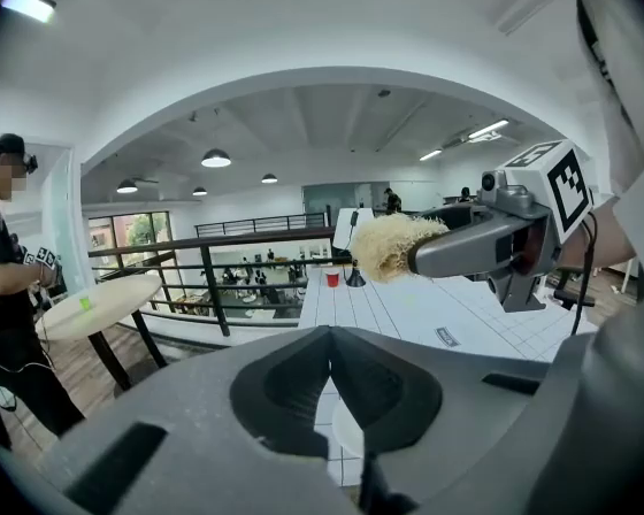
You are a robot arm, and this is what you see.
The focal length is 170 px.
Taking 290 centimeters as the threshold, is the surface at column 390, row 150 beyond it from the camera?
Yep.
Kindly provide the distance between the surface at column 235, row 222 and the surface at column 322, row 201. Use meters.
Approx. 3.783 meters.
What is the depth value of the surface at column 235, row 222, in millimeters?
Approx. 6819 millimeters.
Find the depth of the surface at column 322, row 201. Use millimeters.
Approx. 6733 millimeters.
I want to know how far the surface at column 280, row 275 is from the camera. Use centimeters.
Approx. 688.8 centimeters.
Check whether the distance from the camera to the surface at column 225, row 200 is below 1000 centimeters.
Yep.
